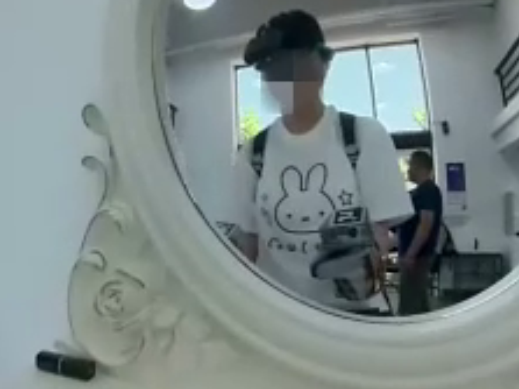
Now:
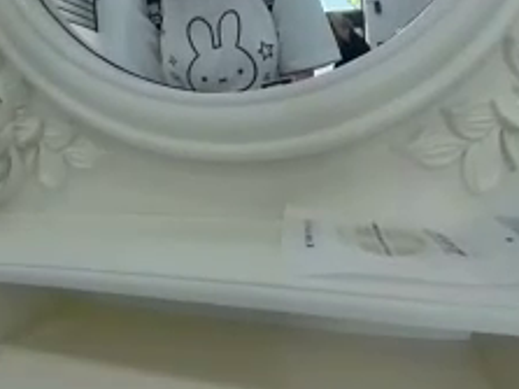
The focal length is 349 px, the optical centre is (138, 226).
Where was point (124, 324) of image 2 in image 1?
out of view
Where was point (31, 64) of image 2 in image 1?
[181, 264]
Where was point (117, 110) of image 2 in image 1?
[263, 328]
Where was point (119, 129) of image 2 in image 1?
[262, 344]
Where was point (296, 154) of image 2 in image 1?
out of view
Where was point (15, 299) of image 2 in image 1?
out of view
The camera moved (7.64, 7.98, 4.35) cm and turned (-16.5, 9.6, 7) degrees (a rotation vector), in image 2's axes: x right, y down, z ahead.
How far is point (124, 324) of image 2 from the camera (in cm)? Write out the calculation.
In image 1: out of view, so can't triangulate
Depth ≈ 29.2 cm
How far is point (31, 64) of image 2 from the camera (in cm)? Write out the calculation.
In image 1: (181, 264)
Lens distortion: too large to triangulate
Depth ≈ 28.1 cm
